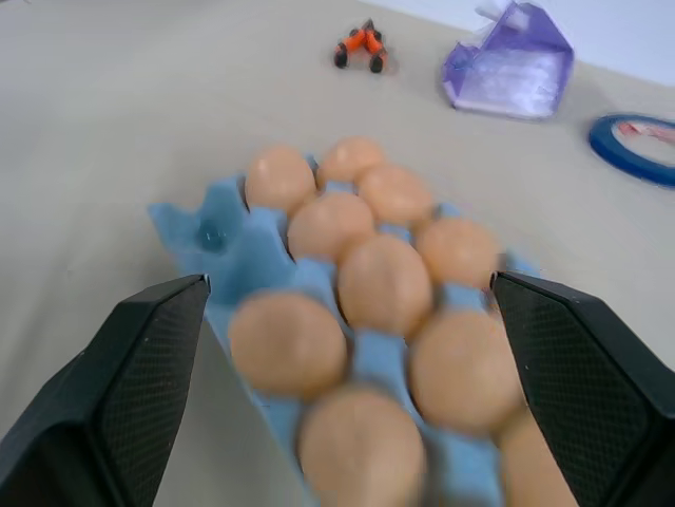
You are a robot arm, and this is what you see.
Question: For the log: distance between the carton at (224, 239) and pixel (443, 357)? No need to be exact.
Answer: 136 mm

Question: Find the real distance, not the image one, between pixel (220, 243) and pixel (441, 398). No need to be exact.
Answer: 142 mm

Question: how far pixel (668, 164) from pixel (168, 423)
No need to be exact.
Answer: 423 mm

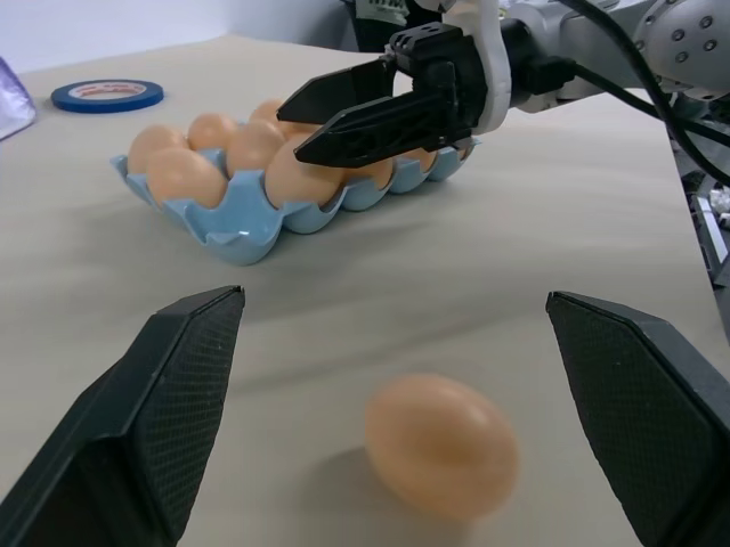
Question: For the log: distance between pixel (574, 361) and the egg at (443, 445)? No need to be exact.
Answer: 50 mm

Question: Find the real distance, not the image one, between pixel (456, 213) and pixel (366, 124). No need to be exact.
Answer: 122 mm

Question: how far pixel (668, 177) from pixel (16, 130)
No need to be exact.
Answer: 584 mm

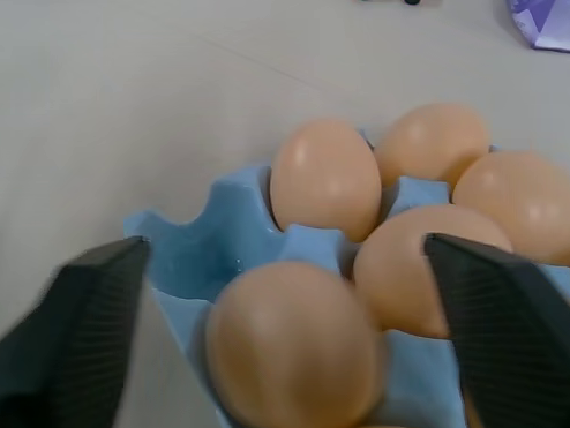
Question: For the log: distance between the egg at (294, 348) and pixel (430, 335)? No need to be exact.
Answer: 40 mm

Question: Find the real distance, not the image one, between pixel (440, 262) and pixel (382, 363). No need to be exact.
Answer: 31 mm

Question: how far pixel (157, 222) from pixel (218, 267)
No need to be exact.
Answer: 29 mm

